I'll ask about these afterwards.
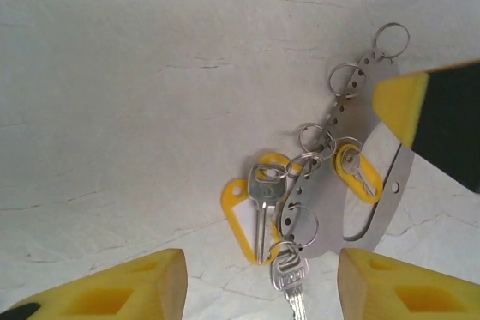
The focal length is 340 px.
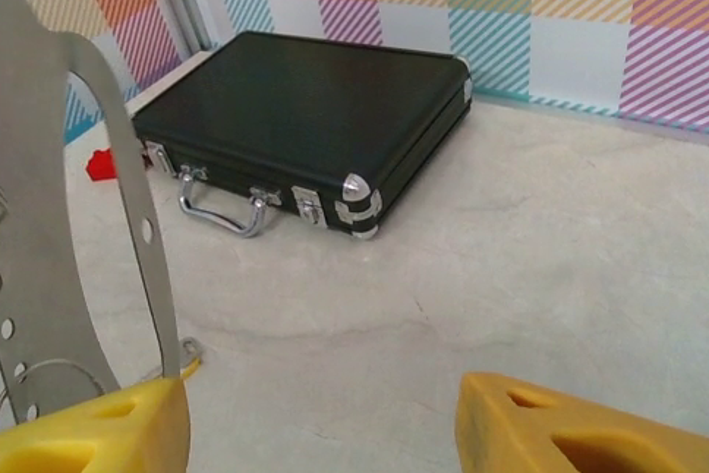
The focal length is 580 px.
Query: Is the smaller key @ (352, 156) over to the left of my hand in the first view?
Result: no
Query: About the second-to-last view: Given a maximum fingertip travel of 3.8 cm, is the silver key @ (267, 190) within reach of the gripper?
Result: no
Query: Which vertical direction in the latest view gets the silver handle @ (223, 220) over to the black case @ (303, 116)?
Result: up
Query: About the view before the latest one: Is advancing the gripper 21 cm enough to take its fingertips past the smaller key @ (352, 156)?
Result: yes
